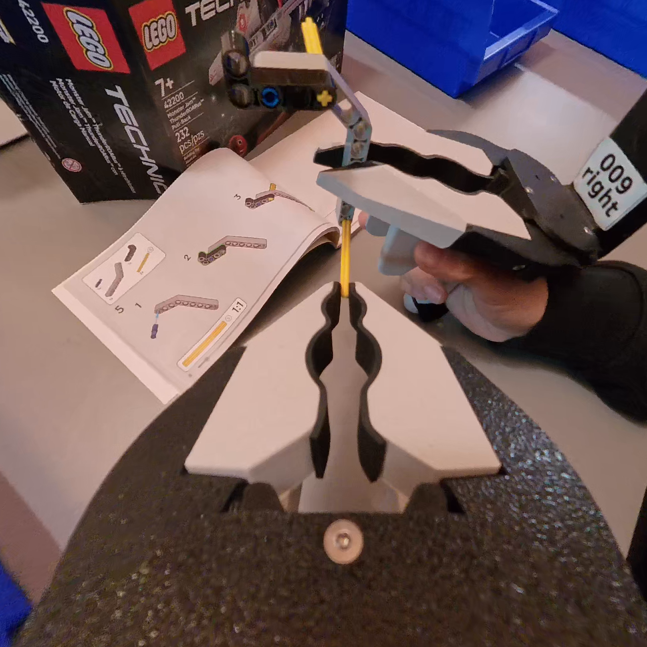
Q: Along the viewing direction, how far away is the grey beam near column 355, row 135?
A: 11.7 cm
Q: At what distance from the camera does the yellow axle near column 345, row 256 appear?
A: 15.1 cm
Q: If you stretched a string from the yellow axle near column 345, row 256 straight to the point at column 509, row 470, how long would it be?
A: 11.1 cm
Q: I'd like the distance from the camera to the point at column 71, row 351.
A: 23.5 cm
